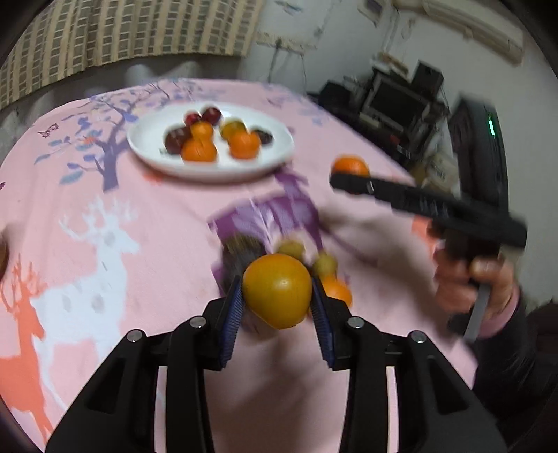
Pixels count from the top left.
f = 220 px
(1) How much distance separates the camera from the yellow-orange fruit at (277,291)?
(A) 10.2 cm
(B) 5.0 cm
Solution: (A) 10.2 cm
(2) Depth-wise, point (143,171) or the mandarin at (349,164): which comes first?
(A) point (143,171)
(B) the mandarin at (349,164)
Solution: (B) the mandarin at (349,164)
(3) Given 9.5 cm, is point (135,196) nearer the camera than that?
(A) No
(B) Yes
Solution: (A) No
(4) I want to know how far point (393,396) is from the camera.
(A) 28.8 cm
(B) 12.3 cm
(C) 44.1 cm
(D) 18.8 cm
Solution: (B) 12.3 cm
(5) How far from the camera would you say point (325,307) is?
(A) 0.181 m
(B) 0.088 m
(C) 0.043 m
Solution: (B) 0.088 m
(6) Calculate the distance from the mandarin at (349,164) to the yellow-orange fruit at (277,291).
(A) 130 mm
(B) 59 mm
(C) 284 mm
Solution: (A) 130 mm
